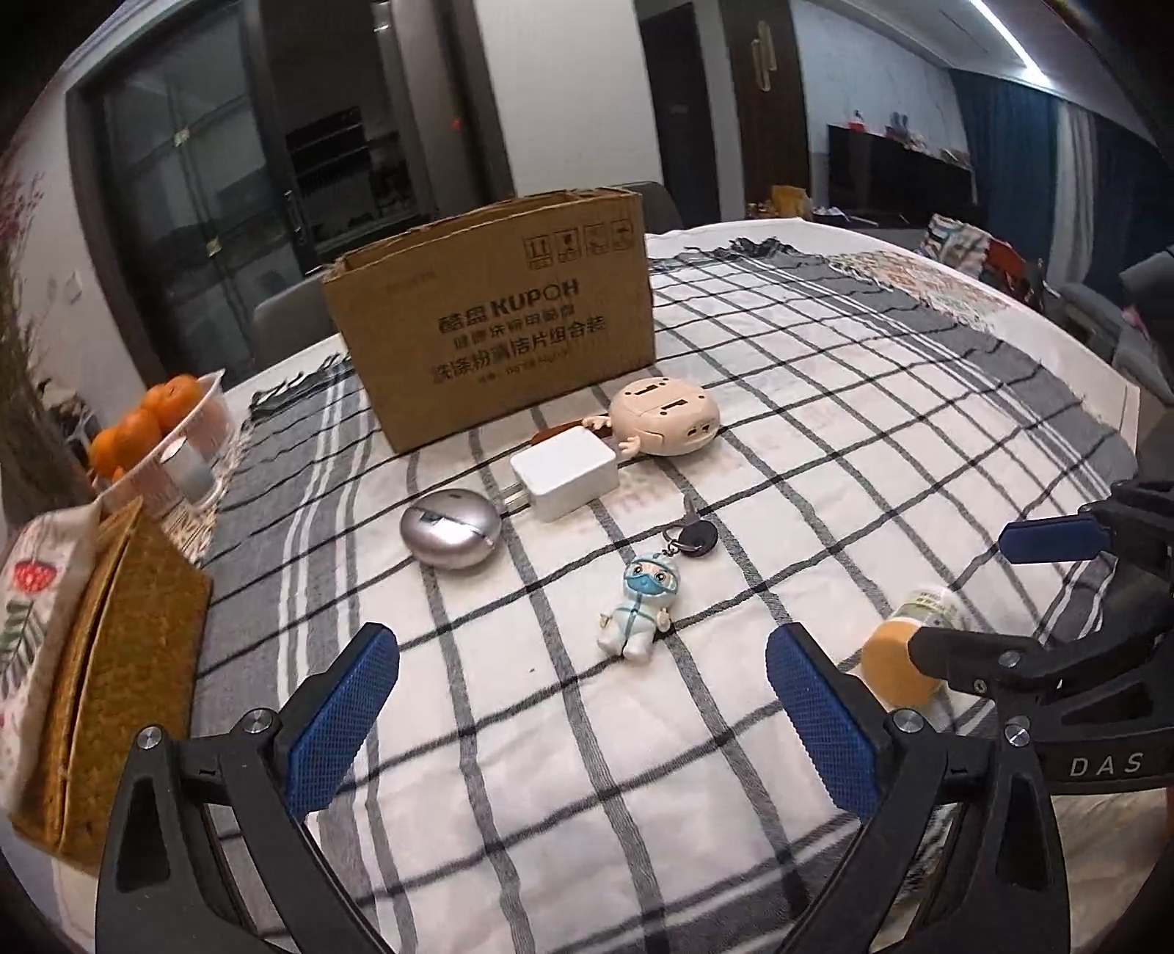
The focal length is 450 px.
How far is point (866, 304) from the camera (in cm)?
43.6
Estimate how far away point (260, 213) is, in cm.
101.8
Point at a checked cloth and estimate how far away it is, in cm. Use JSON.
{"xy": [536, 793], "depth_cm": 15.2}
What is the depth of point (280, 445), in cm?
39.6
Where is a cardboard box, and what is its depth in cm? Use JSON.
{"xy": [478, 316], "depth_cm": 28.6}
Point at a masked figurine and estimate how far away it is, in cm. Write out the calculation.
Pixel: (633, 624)
Opposite edges: (617, 655), (669, 555)
Apparent size = √((669 - 617)² + (655 - 555)²) = 113 px
Actual size ≈ 5.0 cm
Depth = focal length · actual size / apparent size = 450 · 5.0 / 113 = 19.9 cm
